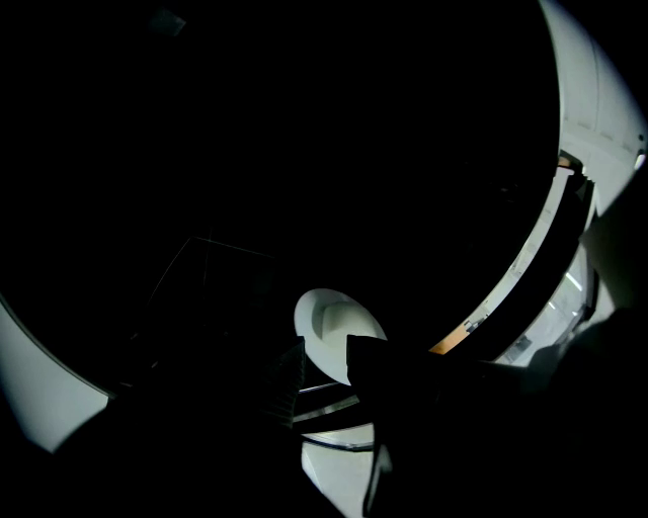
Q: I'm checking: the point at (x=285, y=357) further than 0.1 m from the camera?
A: No.
